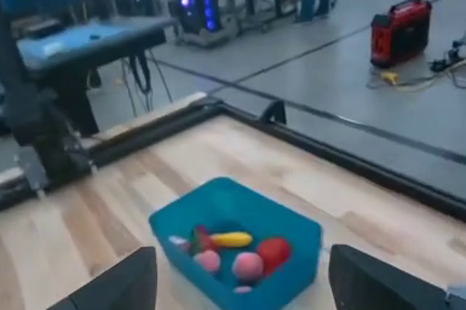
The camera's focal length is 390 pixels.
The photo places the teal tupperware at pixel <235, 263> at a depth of 45 centimeters.
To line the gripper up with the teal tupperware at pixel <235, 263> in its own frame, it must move 18 centimeters down.
